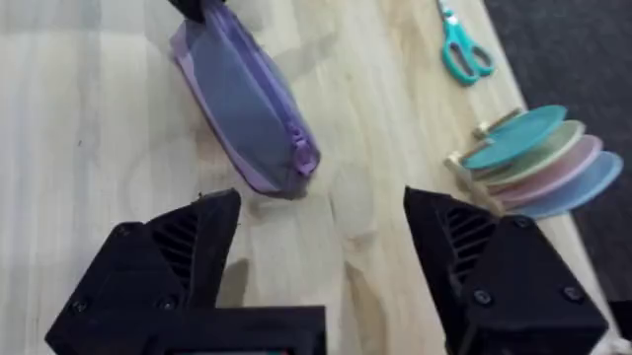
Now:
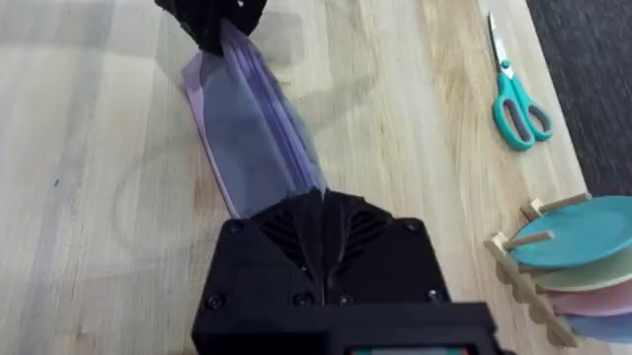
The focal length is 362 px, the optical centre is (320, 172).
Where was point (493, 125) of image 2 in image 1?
[442, 66]
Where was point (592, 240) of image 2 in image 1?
[520, 139]
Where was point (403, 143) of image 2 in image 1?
[367, 87]
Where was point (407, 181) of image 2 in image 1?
[374, 118]
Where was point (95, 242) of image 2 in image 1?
[120, 187]
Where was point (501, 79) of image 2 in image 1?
[446, 26]
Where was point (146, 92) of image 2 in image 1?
[142, 63]
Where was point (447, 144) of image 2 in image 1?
[405, 85]
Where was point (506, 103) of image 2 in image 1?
[452, 46]
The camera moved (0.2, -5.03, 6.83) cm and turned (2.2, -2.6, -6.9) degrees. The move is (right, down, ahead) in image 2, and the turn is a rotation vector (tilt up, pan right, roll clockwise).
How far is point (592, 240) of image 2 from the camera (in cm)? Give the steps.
Same point in image 1: (520, 139)
Lens distortion: small
Without the rotation = (520, 139) rotated by (-2.2, 2.6, 6.9) degrees = (543, 178)
Shift in y = 178 - 240 = -62 px
Pixels from centre = 178 - 172 = 6 px
Depth = (focal length * move down - pixels from centre * move ahead) / shift = (362 * (-5.03) - 6 * 6.83) / (-62) = (-1820.86 - 40.98) / (-62) = -1861.84 / (-62) = 30.0 cm
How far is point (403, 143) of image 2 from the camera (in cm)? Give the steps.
Same point in image 1: (367, 87)
Lens distortion: small
Without the rotation = (367, 87) rotated by (-2.2, 2.6, 6.9) degrees = (392, 108)
Shift in y = 108 - 143 = -35 px
Pixels from centre = 108 - 172 = -64 px
Depth = (focal length * move down - pixels from centre * move ahead) / shift = (362 * (-5.03) - (-64) * 6.83) / (-35) = (-1820.86 - (-437.12)) / (-35) = -1383.74 / (-35) = 39.5 cm
